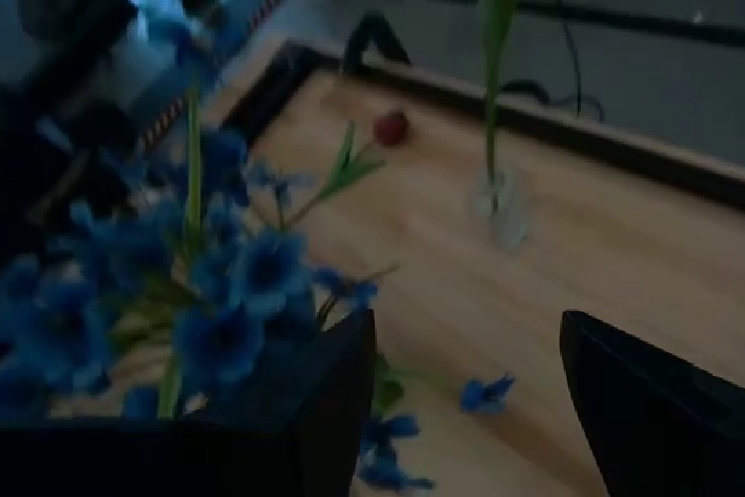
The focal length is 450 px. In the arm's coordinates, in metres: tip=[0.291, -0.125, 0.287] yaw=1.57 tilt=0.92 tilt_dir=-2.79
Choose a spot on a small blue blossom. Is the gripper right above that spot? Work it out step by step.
Small blue blossom: pixel (268, 274)
Going straight down, the gripper lands at: (599, 435)
Offset right in the image ≈ -0.091 m
Offset up in the image ≈ 0.040 m
Image right, in the arm's axes = (cos(yaw), sin(yaw)) = (cos(1.57), sin(1.57)) = (0.001, 1.000)
Image up, in the arm's axes = (-sin(yaw), cos(yaw)) = (-1.000, 0.001)
Move = offset right × image right + offset up × image up = -0.091 × (0.001, 1.000) + 0.040 × (-1.000, 0.001) = (-0.040, -0.091) m
Goal = tip + move = (0.291, -0.125) + (-0.040, -0.091) = (0.251, -0.216) m
Distance to move = √((-0.040)² + (-0.091)²) = 0.099 m
Lined up (within 0.02 m)? 0.099 ≥ 0.02, so no
